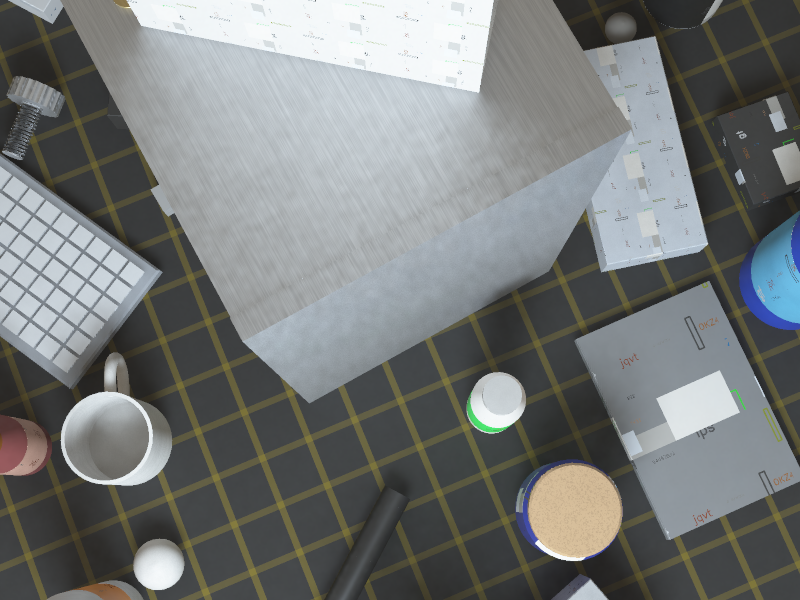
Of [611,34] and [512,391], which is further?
[611,34]

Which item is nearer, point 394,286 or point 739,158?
point 394,286

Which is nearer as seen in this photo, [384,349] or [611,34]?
[384,349]

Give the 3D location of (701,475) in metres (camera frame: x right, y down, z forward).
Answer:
(0.260, 0.152, 1.074)

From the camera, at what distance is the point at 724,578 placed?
107.1cm

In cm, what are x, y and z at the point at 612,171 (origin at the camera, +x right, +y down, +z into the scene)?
(18.6, -11.3, 109.1)

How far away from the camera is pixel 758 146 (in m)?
1.10

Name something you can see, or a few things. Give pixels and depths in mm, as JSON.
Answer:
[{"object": "ball", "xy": [620, 28], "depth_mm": 1122}, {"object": "jar", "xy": [569, 509], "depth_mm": 982}]

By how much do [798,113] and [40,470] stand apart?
753mm

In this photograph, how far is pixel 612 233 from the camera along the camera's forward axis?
108.2 cm

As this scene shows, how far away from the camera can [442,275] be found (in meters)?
0.82

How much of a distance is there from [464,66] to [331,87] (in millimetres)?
82

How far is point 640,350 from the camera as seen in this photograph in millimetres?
1092

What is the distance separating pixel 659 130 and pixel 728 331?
187 millimetres

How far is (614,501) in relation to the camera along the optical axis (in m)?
0.98

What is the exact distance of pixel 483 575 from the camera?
1.07 m

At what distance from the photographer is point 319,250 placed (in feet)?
2.23

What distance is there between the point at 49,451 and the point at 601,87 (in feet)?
2.06
